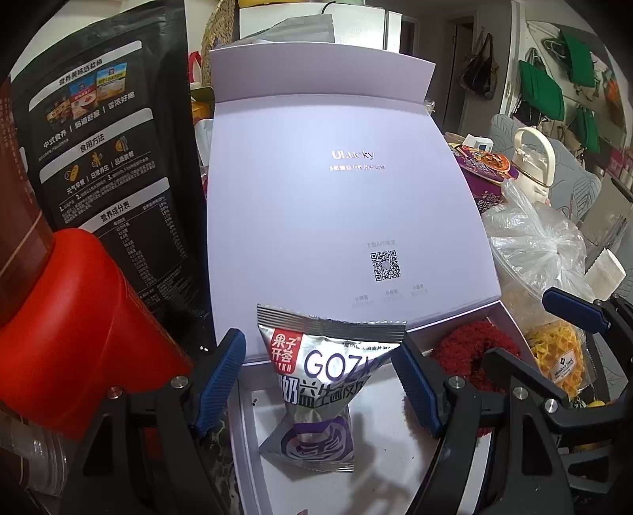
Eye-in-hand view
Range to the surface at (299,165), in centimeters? About 16.5 cm
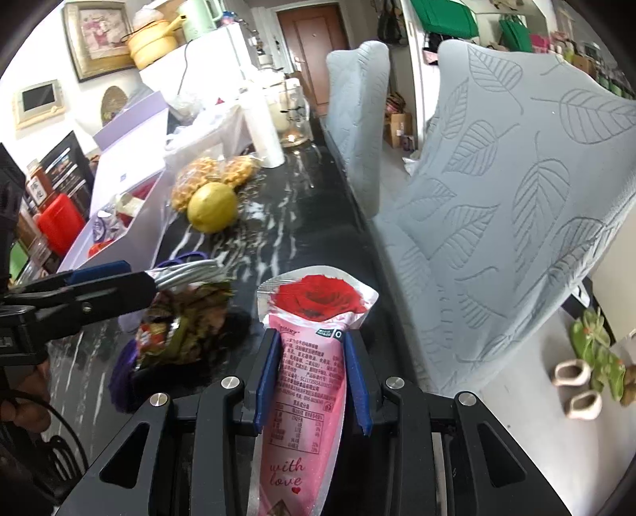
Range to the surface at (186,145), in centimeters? About 31.1 cm
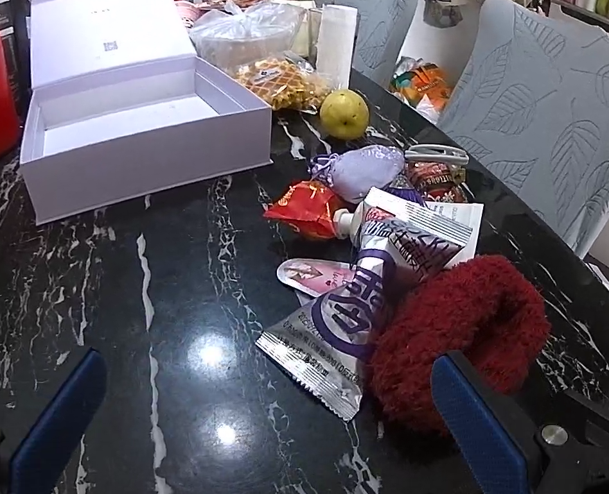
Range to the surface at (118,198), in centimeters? About 30.1 cm
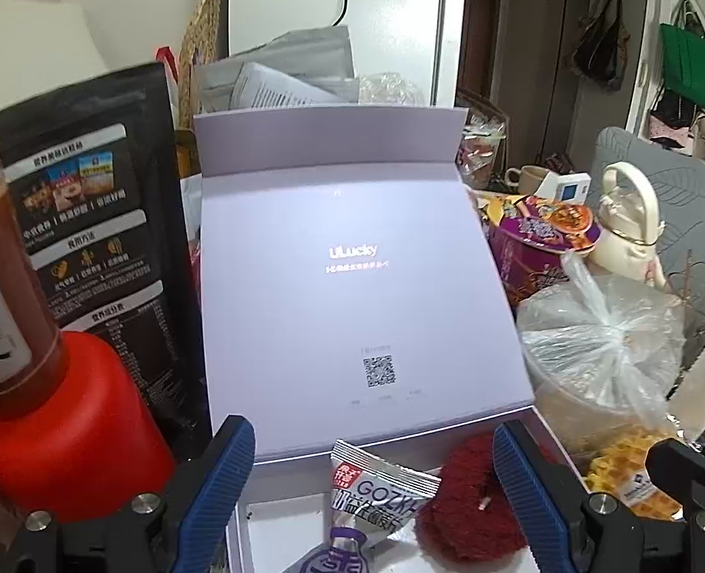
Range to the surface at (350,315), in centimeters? About 27.0 cm
